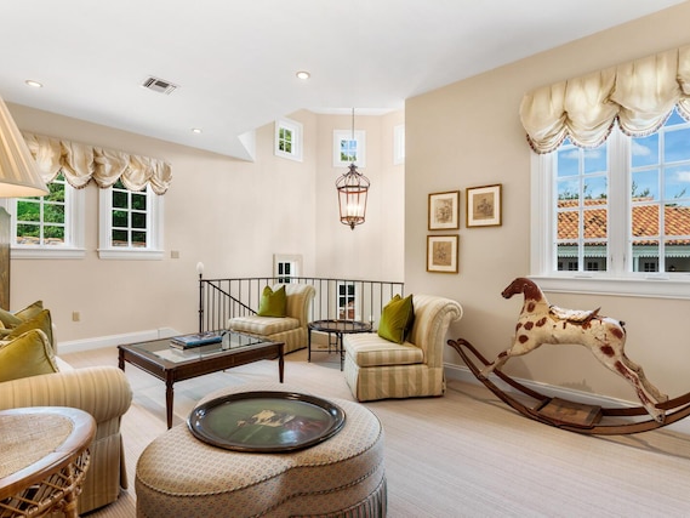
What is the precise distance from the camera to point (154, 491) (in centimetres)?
137

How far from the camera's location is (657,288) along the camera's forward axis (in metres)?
2.74

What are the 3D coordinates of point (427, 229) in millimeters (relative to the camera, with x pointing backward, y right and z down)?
(-4061, 868, -306)

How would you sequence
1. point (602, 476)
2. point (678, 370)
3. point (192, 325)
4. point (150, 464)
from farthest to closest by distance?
point (192, 325)
point (678, 370)
point (602, 476)
point (150, 464)

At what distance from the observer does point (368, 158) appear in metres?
7.54

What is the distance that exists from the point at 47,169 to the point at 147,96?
1.47 m

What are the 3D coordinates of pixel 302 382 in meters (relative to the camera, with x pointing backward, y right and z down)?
(-3.81, -0.42, 1.22)

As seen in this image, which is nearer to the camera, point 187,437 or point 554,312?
point 187,437

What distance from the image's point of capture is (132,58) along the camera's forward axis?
336 centimetres

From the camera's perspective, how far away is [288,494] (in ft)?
4.85

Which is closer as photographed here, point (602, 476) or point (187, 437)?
point (187, 437)

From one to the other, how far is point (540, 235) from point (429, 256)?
110 cm

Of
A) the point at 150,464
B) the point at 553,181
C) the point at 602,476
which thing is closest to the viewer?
the point at 150,464

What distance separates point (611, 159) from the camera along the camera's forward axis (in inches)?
118

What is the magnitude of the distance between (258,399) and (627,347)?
2713mm

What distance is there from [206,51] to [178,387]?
2986mm

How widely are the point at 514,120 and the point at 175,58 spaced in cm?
303

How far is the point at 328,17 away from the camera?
280cm

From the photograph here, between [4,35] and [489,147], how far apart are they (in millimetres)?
4073

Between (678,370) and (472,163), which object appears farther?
(472,163)

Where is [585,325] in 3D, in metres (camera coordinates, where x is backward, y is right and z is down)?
(-2.62, 1.64, 0.46)

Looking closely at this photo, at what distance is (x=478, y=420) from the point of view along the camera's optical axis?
9.39ft

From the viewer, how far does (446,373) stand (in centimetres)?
389
